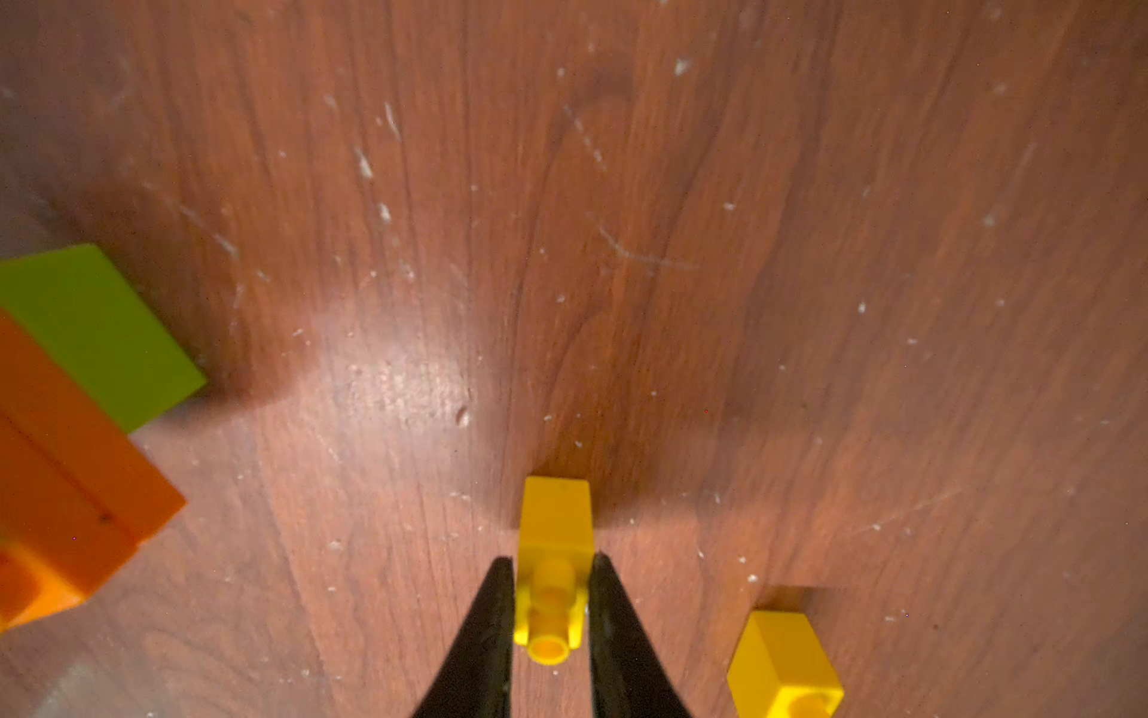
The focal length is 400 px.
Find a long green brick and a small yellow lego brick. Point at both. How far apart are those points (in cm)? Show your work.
Long green brick: at (105, 327), depth ≈ 7.6 cm
Small yellow lego brick: at (783, 679), depth ≈ 10.1 cm
Gap in the image plane ≈ 16.4 cm
Depth gap = 10.1 − 7.6 = 2.5 cm
Straight-line distance = √(gap in the image plane² + depth gap²) = √(16.4² + 2.5²) = 16.6 cm
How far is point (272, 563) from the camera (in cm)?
11.2
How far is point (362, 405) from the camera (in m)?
0.089
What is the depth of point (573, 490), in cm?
9.2
